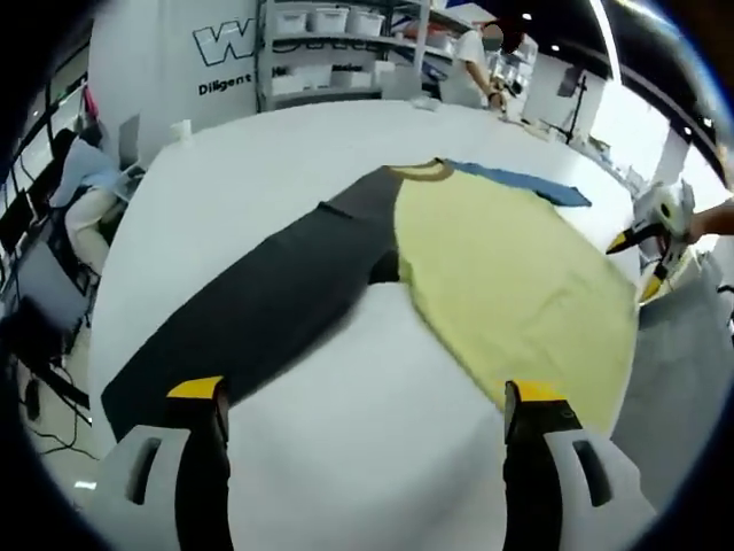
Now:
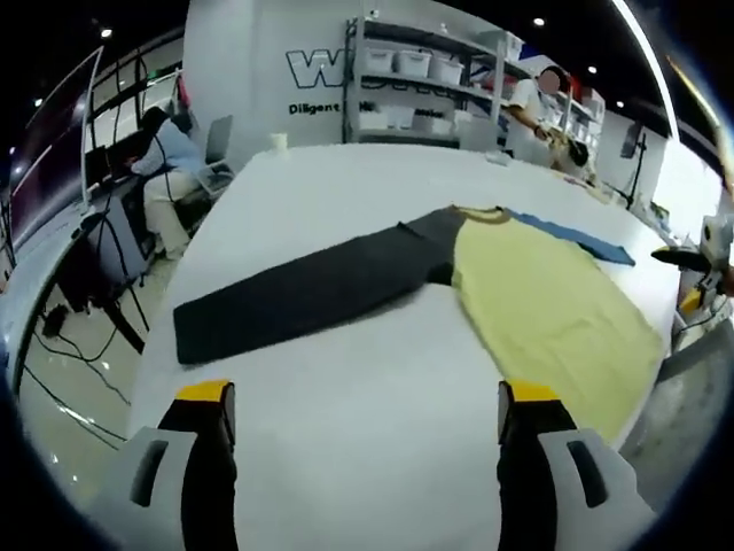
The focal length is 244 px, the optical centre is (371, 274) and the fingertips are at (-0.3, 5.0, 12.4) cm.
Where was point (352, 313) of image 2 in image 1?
[295, 349]
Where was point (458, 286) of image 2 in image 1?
[408, 281]
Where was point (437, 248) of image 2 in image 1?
[373, 228]
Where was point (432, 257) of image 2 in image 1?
[369, 243]
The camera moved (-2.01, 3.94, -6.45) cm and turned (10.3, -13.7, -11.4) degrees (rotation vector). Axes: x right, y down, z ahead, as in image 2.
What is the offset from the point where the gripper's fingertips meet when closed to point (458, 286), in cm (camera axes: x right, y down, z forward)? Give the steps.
Match in image 1: (408, 281)
Lens distortion: small
With the camera's turn undone = (408, 281) rotated by (-10.3, 13.7, 11.4) degrees = (466, 342)
Disparity in y = 342 - 286 = 56 px
Pixels from centre = 342 - 274 = 68 px
Depth = (focal length × move down - pixels from centre × move ahead) / disparity = (244 × 3.94 - 68 × (-6.45)) / 56 = (961.36 - (-438.6)) / 56 = 1399.96 / 56 = 25.0 cm
Right of the camera ≈ 9.3 cm
Down from the camera ≈ 1.2 cm
From the fingertips = (right, down, depth) - fingertips = (9.3, 1.2, 25.0) - (-0.3, 5.0, 12.4) = (9.6, -3.8, 12.6) cm
Between the fingers? no
